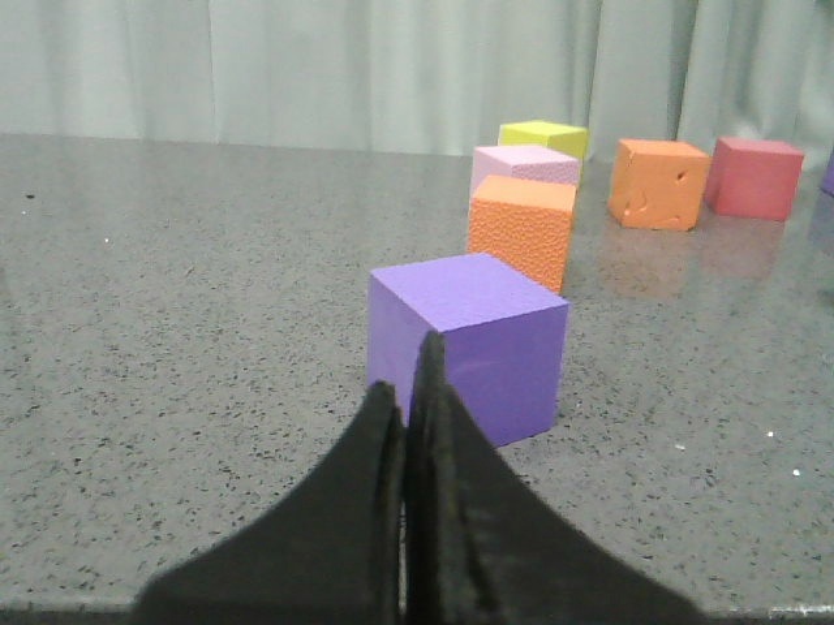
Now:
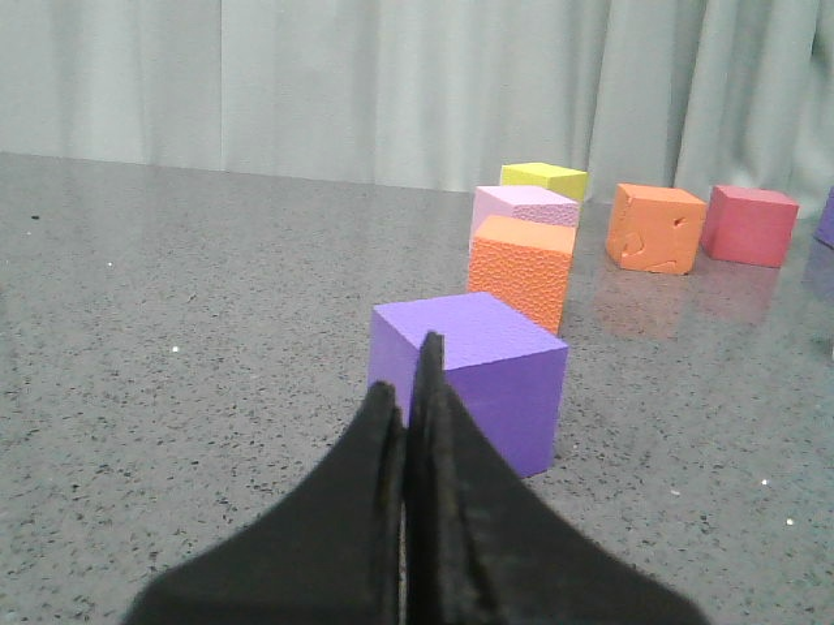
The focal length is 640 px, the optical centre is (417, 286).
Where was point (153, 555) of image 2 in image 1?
[156, 524]
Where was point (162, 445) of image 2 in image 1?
[163, 417]
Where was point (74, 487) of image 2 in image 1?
[76, 461]
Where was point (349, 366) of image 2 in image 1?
[350, 333]
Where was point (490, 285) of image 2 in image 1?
[490, 247]
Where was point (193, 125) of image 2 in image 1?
[185, 97]
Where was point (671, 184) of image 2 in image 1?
[674, 137]
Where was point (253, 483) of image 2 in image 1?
[255, 451]
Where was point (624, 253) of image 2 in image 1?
[627, 210]
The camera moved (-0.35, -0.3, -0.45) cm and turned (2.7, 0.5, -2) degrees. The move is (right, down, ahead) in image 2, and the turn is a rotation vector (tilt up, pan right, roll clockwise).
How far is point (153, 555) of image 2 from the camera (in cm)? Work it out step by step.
Match in image 1: (156, 524)
Lens distortion: small
Without the rotation = (156, 524) rotated by (-2.7, -0.5, 2) degrees = (136, 550)
Shift in x = 136 - 153 = -17 px
Pixels from centre = 136 - 417 = -281 px
Depth = (focal length × move right - pixels from centre × move ahead) / shift = (640 × (-0.35) - (-281) × (-0.45)) / (-17) = (-224 - 126.45) / (-17) = -350.45 / (-17) = 20.6 cm
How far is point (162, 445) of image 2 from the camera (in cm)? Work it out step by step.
Match in image 1: (163, 417)
Lens distortion: small
Without the rotation = (163, 417) rotated by (-2.7, -0.5, 2) degrees = (149, 440)
Shift in x = 149 - 162 = -13 px
Pixels from centre = 149 - 417 = -268 px
Depth = (focal length × move right - pixels from centre × move ahead) / shift = (640 × (-0.35) - (-268) × (-0.45)) / (-13) = (-224 - 120.6) / (-13) = -344.6 / (-13) = 26.5 cm
